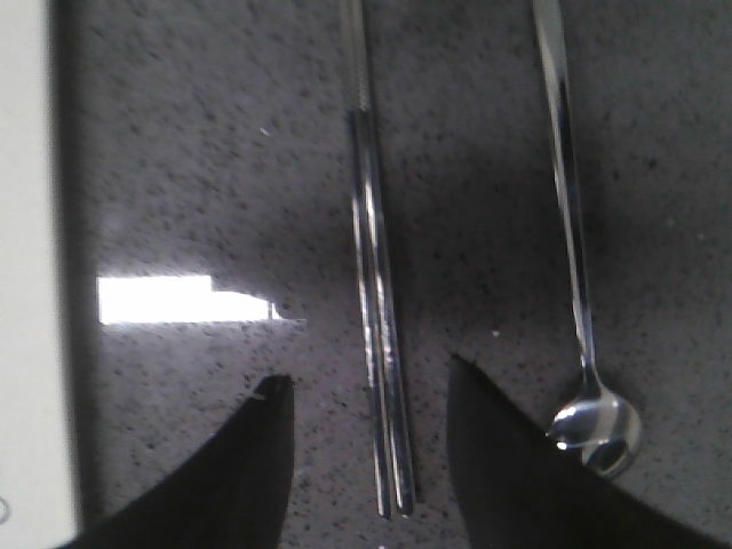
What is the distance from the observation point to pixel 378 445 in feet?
0.677

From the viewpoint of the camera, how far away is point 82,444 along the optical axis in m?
0.201

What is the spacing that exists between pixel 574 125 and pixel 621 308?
0.067 meters

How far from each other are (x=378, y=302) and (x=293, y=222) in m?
0.040

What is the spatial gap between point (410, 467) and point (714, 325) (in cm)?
12.2

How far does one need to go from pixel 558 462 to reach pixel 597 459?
152 millimetres

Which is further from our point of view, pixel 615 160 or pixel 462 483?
pixel 615 160

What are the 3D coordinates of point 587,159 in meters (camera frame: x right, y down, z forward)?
(0.077, -0.035, 0.194)

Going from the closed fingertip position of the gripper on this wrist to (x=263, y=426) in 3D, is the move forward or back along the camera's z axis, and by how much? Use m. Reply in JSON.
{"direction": "back", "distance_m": 0.026}

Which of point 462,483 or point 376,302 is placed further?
point 376,302

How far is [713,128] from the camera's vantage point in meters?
0.194

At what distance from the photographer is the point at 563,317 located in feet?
0.663

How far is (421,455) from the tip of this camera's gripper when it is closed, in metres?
0.102

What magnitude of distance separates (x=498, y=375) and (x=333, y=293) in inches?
2.64

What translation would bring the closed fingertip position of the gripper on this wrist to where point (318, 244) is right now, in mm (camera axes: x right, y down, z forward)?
(-18, -38, 77)

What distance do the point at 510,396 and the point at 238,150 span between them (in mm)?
130

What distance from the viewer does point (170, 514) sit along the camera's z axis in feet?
0.226

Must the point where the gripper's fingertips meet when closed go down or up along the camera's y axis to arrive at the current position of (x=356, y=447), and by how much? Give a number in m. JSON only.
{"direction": "down", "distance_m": 0.036}

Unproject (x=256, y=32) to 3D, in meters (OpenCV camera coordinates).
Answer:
(-0.034, -0.074, 0.183)

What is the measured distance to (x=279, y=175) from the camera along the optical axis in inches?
7.47

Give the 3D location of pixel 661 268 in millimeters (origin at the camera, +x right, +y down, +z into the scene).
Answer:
(106, 2, 201)

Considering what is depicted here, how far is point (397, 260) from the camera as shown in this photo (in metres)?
0.196

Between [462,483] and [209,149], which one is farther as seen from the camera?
[209,149]

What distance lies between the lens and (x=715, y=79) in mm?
191

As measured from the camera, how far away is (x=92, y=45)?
0.593ft
